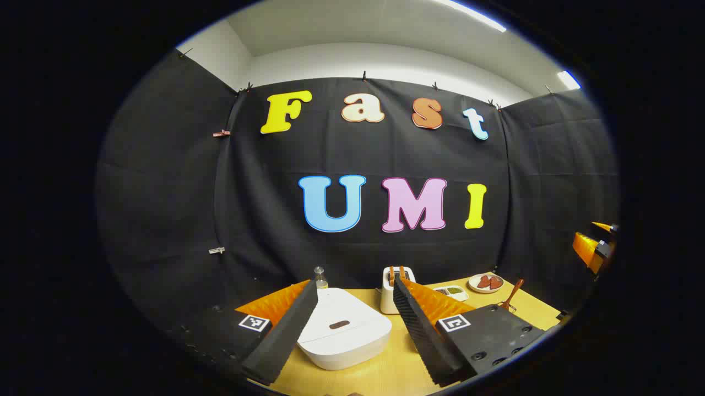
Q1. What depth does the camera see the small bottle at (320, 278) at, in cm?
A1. Around 72 cm

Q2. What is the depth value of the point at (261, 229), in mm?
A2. Around 829 mm

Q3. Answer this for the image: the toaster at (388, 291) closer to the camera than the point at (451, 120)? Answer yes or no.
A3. Yes

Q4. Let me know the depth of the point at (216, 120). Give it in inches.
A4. Around 27 in

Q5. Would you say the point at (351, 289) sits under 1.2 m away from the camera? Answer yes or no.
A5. Yes

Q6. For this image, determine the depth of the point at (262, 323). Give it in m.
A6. Around 0.06 m

